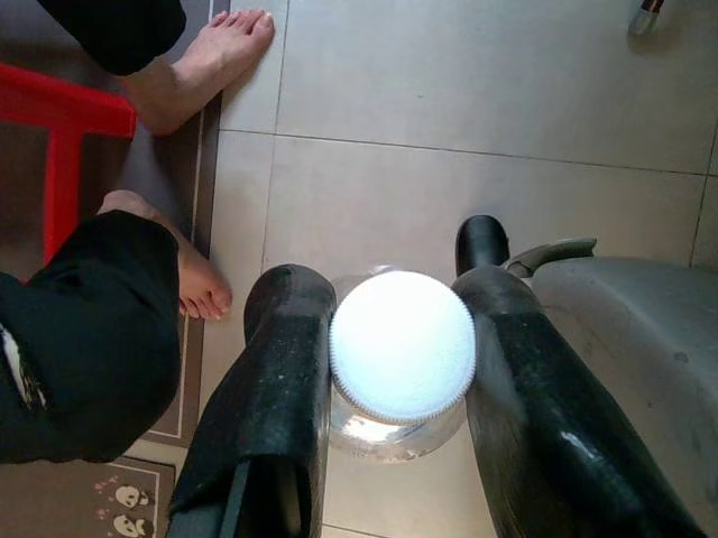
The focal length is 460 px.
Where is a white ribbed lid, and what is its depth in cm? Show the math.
Location: (401, 345)
Endpoints: (402, 271), (402, 423)
Apparent size = 423 - 271 = 152 px
Physical size ≈ 2.8 cm
Depth = focal length * physical size / apparent size = 460 * 2.8 / 152 = 8.5 cm
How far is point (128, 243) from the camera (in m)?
0.391
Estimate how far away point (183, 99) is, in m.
0.599
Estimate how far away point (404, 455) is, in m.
0.103
